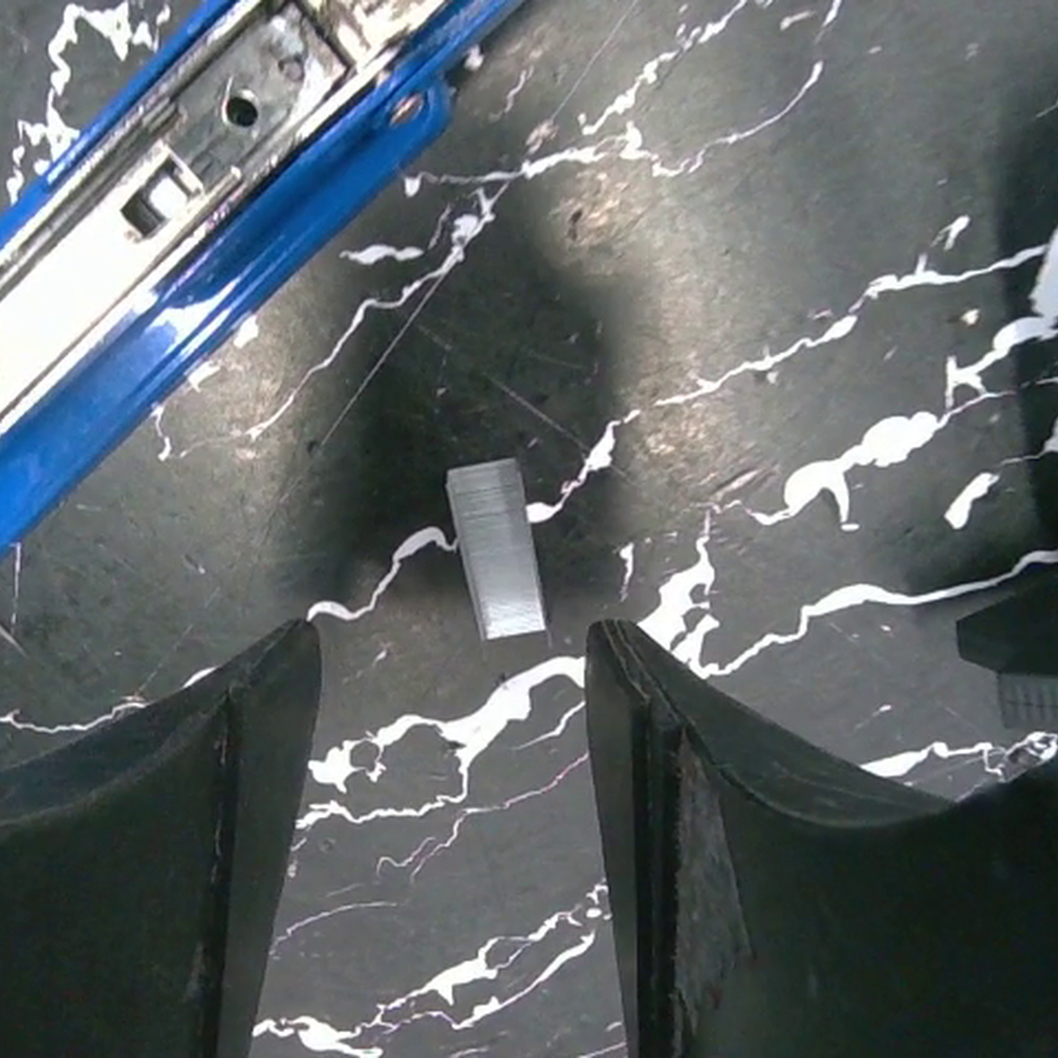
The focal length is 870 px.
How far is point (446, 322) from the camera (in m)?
0.143
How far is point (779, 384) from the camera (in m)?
0.148
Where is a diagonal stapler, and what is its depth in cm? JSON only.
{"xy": [281, 111], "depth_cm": 10.6}
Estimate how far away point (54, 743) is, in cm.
17.3
